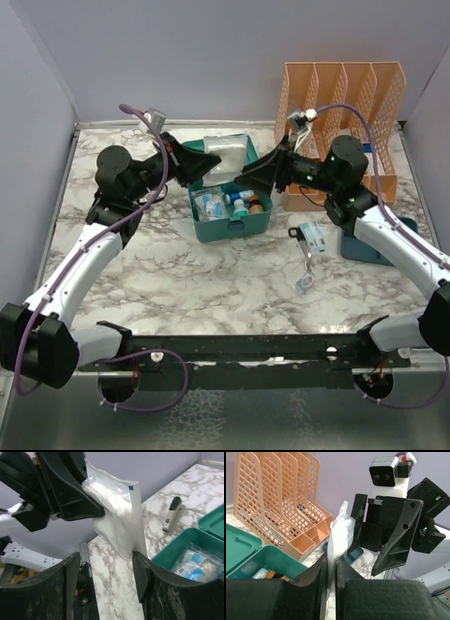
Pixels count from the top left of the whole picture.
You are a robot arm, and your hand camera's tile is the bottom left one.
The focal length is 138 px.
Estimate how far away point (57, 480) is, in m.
0.180
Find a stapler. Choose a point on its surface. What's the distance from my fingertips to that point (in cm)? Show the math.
Where the fingertips would meet: pixel (106, 553), depth ≈ 14.9 cm
Stapler: pixel (172, 515), depth ≈ 50.8 cm
Ahead = object depth - fingertip depth = 50.8 - 14.9 = 35.9 cm
Right of the fingertips ≈ 22.8 cm
Down from the fingertips ≈ -9.8 cm
Straight-line distance = √(ahead² + right² + down²) = √(35.9² + 22.8² + (-9.8)²) = 43.6 cm
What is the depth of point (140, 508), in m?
0.123
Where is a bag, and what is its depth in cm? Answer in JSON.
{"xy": [116, 519], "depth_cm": 13.2}
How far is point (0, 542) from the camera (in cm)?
42.0
